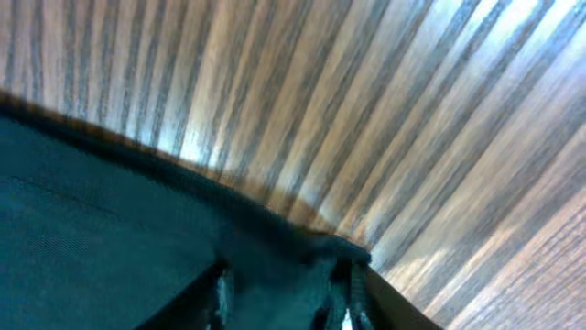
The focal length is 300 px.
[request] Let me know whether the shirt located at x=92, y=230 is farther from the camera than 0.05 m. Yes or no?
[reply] Yes
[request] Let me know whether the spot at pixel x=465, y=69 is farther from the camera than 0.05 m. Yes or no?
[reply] Yes
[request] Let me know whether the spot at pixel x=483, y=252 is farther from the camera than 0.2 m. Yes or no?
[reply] No
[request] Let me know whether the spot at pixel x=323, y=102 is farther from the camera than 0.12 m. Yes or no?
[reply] No
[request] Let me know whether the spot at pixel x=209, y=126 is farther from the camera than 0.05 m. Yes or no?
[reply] Yes
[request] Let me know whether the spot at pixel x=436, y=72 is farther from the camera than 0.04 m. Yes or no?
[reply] Yes
